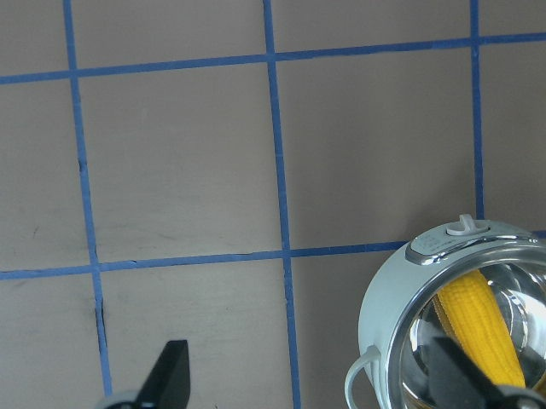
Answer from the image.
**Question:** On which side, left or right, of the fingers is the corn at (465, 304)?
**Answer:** Right

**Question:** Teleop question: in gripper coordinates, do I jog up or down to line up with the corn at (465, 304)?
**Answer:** Down

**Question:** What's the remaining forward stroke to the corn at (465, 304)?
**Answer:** Approximately 9.0 inches

